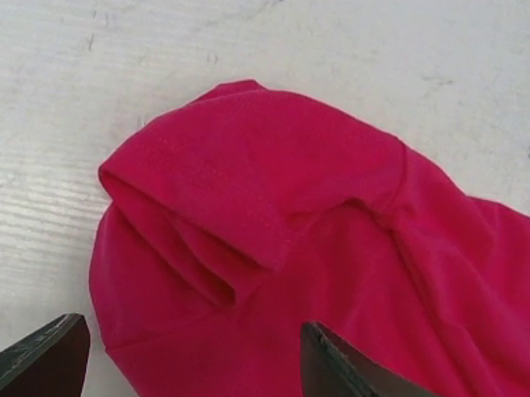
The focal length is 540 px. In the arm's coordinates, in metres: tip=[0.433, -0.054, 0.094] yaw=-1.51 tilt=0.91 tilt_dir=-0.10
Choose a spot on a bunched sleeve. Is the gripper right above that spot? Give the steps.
Bunched sleeve: at (240, 196)
Going straight down, the gripper lands at: (167, 316)
Offset right in the image ≈ 0.026 m
Offset up in the image ≈ 0.046 m
Image right, in the arm's axes = (cos(yaw), sin(yaw)) = (cos(-1.51), sin(-1.51)) = (0.061, -0.998)
Image up, in the arm's axes = (-sin(yaw), cos(yaw)) = (0.998, 0.061)
Move = offset right × image right + offset up × image up = 0.026 × (0.061, -0.998) + 0.046 × (0.998, 0.061) = (0.047, -0.023) m
Goal = tip + move = (0.433, -0.054) + (0.047, -0.023) = (0.480, -0.077) m
Distance to move = √(0.047² + (-0.023)²) = 0.052 m
Lined up (within 0.02 m)? 0.052 ≥ 0.02, so no
